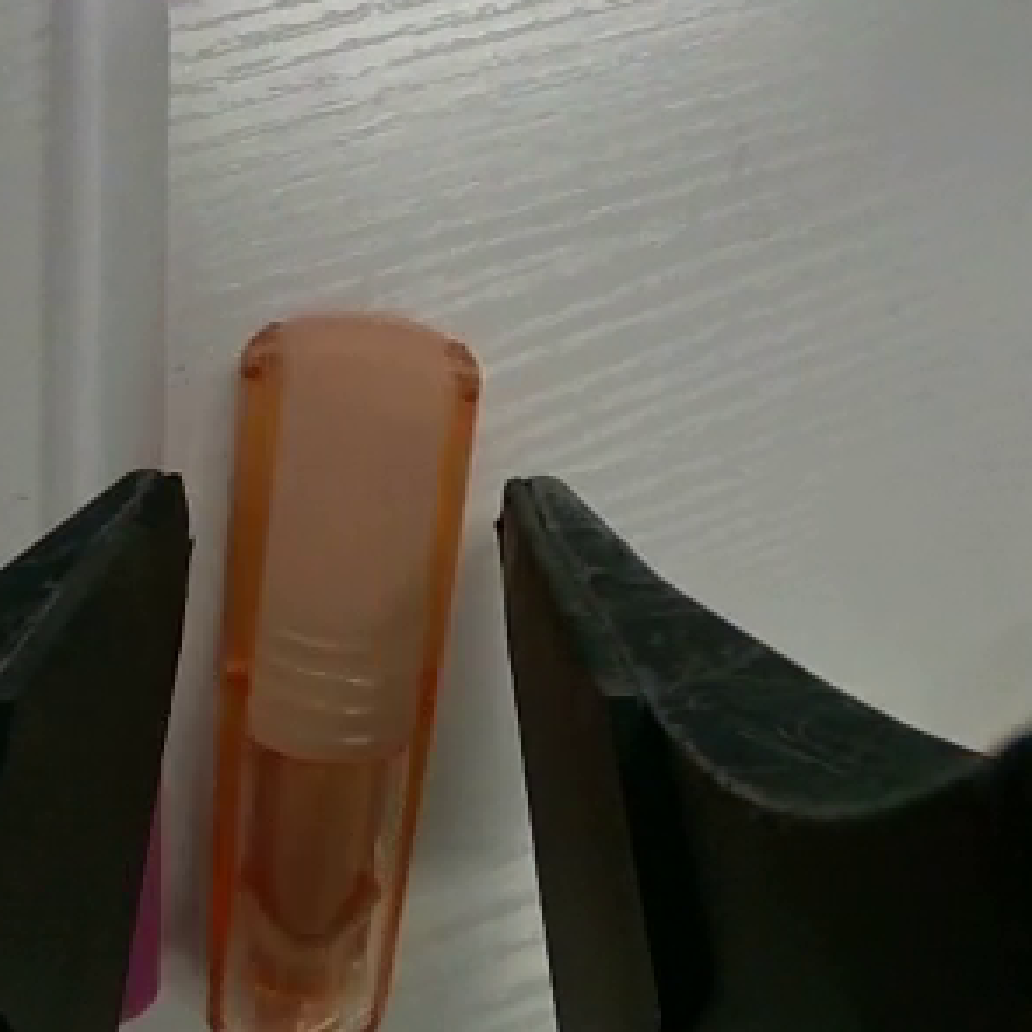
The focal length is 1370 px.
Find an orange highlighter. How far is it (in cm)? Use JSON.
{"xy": [355, 446], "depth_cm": 14.6}
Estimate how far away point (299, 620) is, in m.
0.145
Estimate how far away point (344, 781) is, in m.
0.144
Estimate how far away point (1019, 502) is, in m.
0.170
